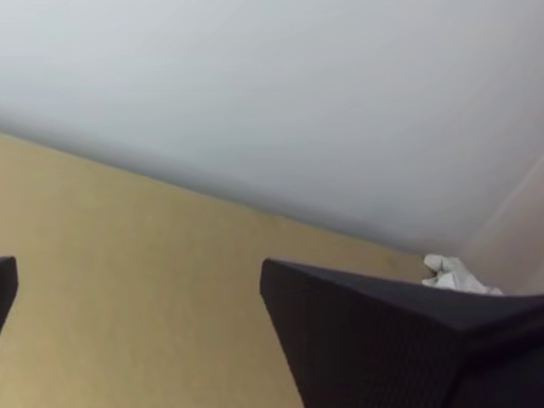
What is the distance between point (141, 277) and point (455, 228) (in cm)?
99.0

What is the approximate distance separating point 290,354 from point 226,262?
404mm

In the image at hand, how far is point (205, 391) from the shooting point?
0.35 metres

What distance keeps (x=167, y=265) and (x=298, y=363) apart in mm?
357

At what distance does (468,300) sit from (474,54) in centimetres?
80.6

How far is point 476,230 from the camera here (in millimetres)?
1209

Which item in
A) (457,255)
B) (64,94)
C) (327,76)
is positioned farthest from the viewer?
(457,255)

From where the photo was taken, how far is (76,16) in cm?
44.6

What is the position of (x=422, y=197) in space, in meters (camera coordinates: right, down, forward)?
(0.362, -0.007, 0.965)

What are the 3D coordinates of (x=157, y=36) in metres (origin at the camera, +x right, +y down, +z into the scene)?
(-0.142, -0.219, 0.505)

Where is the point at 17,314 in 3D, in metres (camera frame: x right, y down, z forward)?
(-0.194, 0.094, 0.283)

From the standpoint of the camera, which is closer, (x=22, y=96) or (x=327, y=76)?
(x=22, y=96)

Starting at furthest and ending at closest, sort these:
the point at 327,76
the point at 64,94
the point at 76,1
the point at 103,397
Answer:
the point at 327,76, the point at 64,94, the point at 76,1, the point at 103,397

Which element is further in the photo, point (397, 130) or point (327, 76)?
point (397, 130)

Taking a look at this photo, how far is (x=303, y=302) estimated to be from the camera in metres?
0.10

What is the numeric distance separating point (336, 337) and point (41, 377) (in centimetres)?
27.2

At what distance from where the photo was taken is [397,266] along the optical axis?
2.646ft

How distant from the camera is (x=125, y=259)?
40.2 cm

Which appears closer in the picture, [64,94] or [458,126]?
[64,94]

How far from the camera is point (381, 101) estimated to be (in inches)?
28.26

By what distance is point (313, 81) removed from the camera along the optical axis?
64.0 cm

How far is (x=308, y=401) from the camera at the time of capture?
9.2cm

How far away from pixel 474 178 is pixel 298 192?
0.52 m
